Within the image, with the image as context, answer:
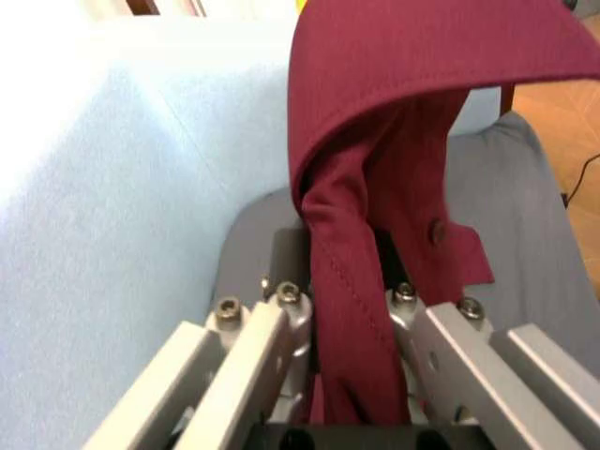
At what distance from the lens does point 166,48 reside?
0.525m

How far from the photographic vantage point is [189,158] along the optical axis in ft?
1.942

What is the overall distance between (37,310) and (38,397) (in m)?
0.064

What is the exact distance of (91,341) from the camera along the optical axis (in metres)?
0.359

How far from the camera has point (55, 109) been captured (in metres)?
0.394

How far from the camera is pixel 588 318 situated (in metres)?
0.378

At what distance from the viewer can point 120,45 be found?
0.499 meters

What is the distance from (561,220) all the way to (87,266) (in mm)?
661

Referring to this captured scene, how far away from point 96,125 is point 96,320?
200 mm

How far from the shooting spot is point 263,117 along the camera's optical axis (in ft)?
1.903

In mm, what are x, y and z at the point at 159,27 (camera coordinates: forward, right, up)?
(531, -242, 265)

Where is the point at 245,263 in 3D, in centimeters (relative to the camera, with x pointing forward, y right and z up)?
(59.8, -10.2, -5.3)

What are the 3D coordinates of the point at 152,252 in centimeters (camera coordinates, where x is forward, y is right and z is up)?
(48.4, -23.1, -3.0)

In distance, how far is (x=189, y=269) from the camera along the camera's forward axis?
0.564 meters

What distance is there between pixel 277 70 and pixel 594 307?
1.709ft

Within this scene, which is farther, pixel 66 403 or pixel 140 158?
pixel 140 158

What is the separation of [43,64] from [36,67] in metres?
0.014

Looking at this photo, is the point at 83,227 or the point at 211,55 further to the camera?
the point at 211,55

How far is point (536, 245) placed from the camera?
437 millimetres

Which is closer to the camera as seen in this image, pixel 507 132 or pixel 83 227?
pixel 83 227

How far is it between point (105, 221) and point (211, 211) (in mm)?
239
